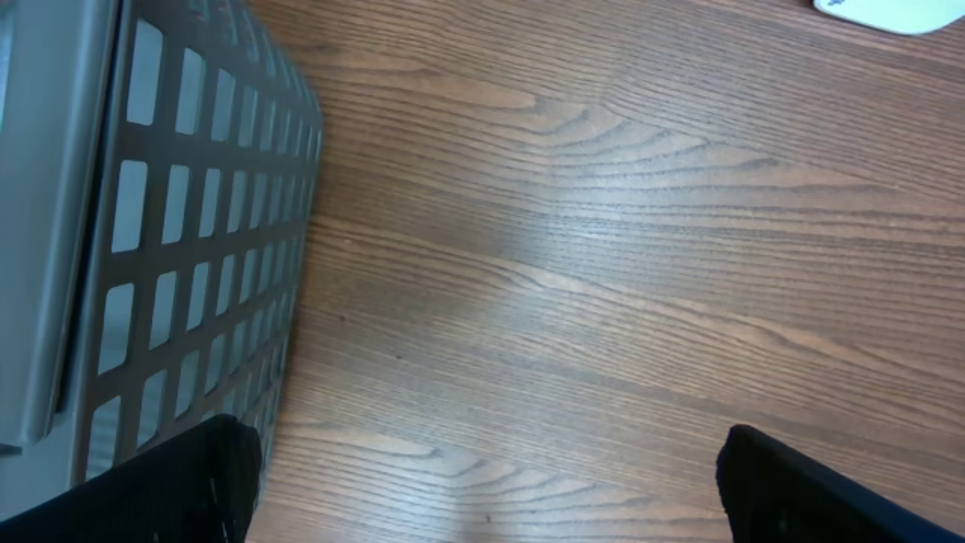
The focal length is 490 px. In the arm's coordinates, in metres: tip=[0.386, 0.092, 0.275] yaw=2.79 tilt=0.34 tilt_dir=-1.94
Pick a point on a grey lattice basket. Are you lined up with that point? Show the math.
Grey lattice basket: at (208, 133)
Going straight down, the gripper lands at: (481, 273)
Offset right in the picture ≈ -0.097 m
Offset up in the picture ≈ 0.072 m
Picture right, in the arm's axes = (cos(yaw), sin(yaw)) = (cos(2.79), sin(2.79)) = (-0.939, 0.344)
Picture up, in the arm's axes = (-sin(yaw), cos(yaw)) = (-0.344, -0.939)
Move = offset right × picture right + offset up × picture up = -0.097 × (-0.939, 0.344) + 0.072 × (-0.344, -0.939) = (0.066, -0.101) m
Goal = tip + move = (0.386, 0.092) + (0.066, -0.101) = (0.452, -0.009) m
Distance to move = √(0.066² + (-0.101)²) = 0.121 m
Lined up (within 0.02 m)? 0.121 ≥ 0.02, so no
